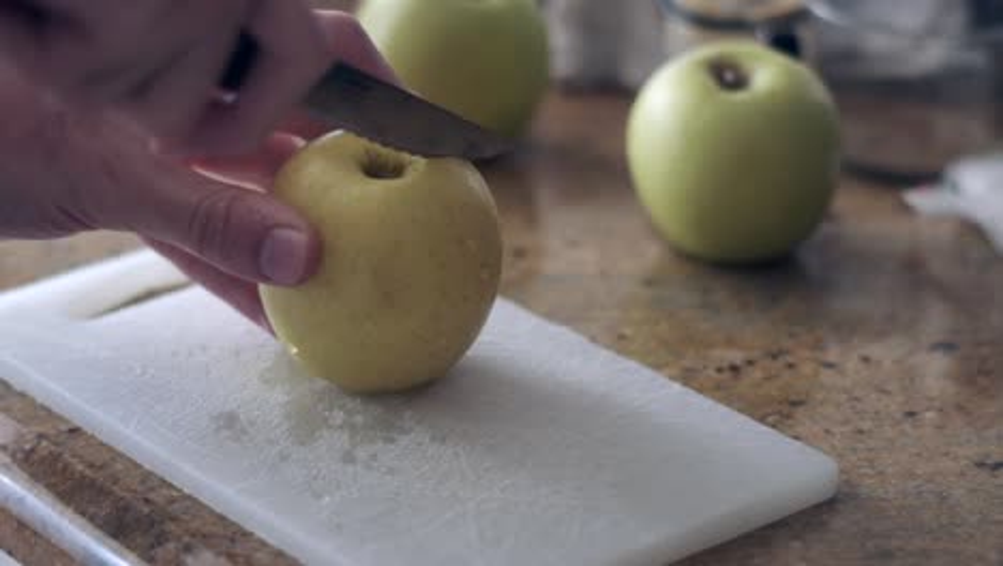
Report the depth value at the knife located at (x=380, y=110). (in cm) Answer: The depth is 85.3 centimeters.
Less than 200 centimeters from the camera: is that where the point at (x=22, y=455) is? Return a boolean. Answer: True
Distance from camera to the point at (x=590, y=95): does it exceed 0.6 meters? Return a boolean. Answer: True
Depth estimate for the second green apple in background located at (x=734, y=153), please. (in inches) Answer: The depth is 39.3 inches.
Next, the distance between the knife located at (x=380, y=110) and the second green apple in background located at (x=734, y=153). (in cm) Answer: They're about 18.7 centimeters apart.
